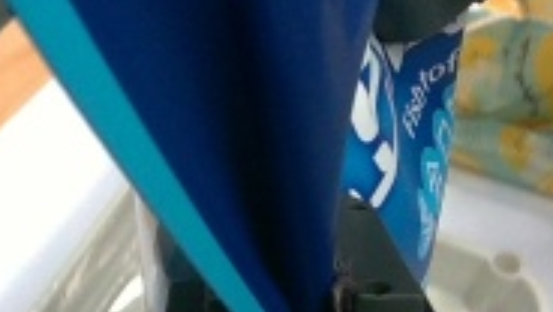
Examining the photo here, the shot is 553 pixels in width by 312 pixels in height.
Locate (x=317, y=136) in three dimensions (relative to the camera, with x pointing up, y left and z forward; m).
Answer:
(0.002, -0.004, 0.074)

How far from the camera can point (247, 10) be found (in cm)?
6.6

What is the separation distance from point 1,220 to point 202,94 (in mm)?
328

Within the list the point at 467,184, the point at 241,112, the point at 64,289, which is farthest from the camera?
the point at 467,184

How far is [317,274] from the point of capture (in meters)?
0.08

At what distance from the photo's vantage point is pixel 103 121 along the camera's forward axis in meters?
0.05

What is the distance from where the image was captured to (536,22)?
0.36 metres

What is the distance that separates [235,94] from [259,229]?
1.6cm

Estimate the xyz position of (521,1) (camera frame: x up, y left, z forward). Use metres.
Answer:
(0.092, -0.146, 0.417)

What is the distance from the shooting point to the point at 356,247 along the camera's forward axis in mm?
93

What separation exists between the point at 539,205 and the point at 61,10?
0.38 meters

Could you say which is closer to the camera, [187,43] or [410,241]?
[187,43]

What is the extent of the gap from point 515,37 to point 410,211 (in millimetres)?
244

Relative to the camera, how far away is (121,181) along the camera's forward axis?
0.38 metres

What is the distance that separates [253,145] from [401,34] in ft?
0.28

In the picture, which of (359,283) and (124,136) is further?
(359,283)

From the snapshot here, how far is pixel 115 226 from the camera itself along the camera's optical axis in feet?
1.04

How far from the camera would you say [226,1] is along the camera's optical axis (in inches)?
2.53

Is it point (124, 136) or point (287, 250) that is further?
point (287, 250)

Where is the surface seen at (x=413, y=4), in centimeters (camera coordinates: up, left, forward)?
(3.1, -2.8, 14.3)

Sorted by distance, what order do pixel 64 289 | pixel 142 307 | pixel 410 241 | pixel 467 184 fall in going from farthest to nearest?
pixel 467 184 > pixel 142 307 > pixel 64 289 > pixel 410 241

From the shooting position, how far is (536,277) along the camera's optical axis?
0.35 m
